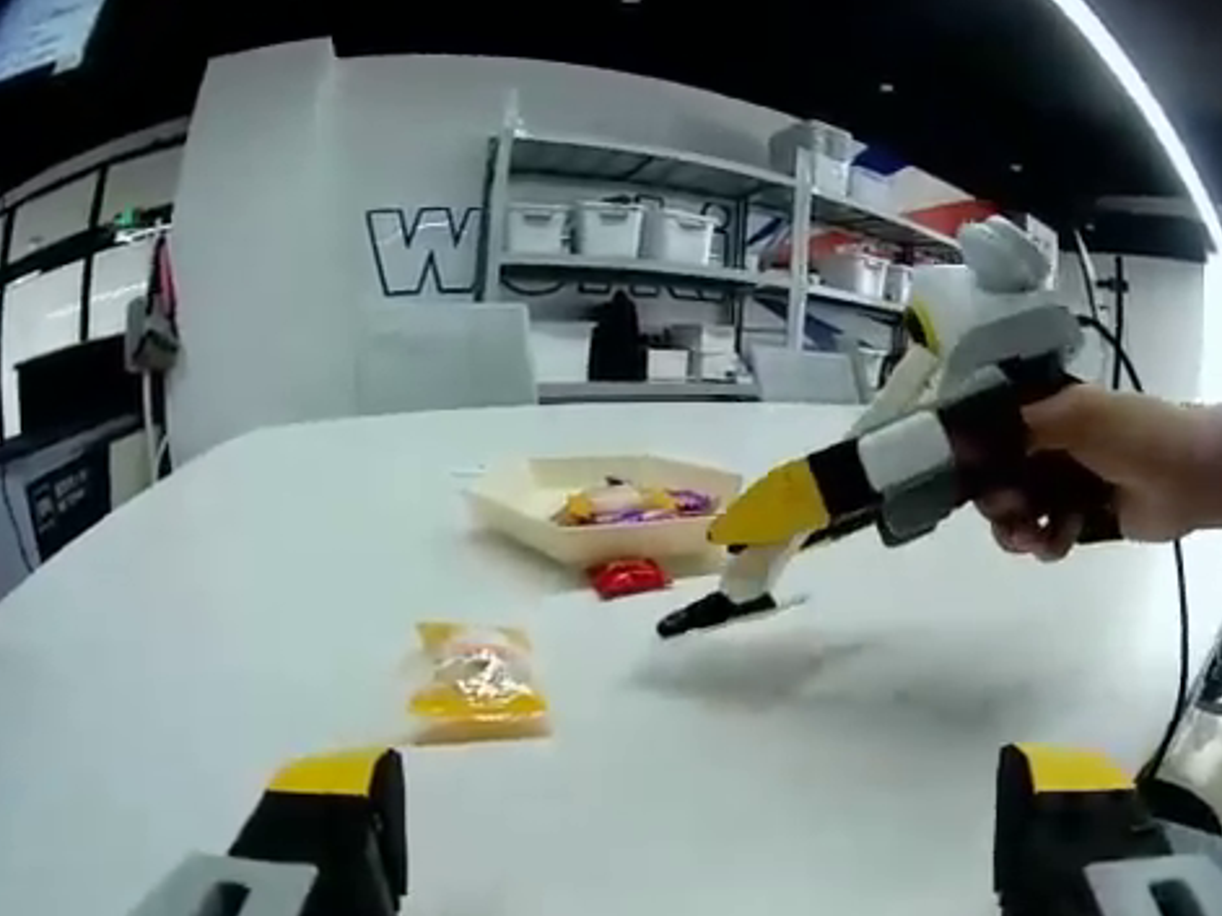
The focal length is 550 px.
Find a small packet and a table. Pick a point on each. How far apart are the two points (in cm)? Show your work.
Small packet: pixel (626, 577), depth ≈ 31.5 cm
Table: pixel (245, 592), depth ≈ 25.8 cm
Gap in the image plane ≈ 24.6 cm
Depth gap = 31.5 - 25.8 = 5.7 cm
Total distance = √(gap in the image plane² + depth gap²) = √(24.6² + 5.7²) = 25.3 cm
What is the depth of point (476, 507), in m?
0.38
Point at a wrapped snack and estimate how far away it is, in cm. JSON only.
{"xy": [476, 681], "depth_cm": 19.6}
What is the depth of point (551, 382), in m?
2.25
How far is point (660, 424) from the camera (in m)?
0.98
